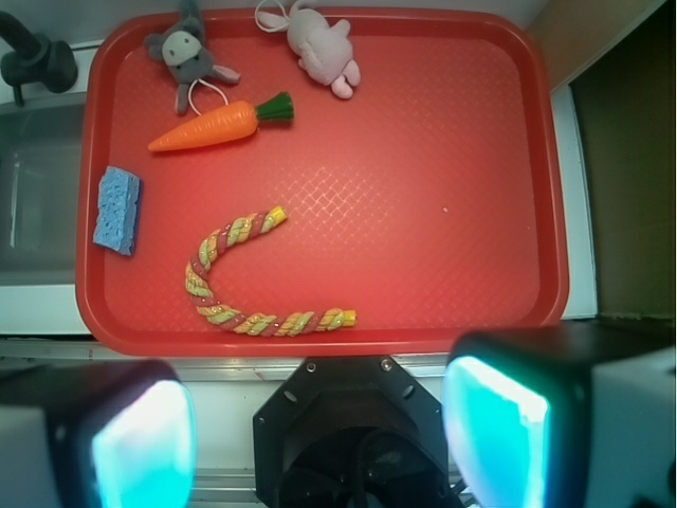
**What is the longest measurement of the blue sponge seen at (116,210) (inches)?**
2.6 inches

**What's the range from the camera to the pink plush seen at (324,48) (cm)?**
28.8 centimetres

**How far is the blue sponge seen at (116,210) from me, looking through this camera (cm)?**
28.1 centimetres

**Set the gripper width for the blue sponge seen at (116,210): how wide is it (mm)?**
33 millimetres

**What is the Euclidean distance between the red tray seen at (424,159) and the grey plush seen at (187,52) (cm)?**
22.2 centimetres

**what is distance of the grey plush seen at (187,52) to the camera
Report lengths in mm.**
284 millimetres

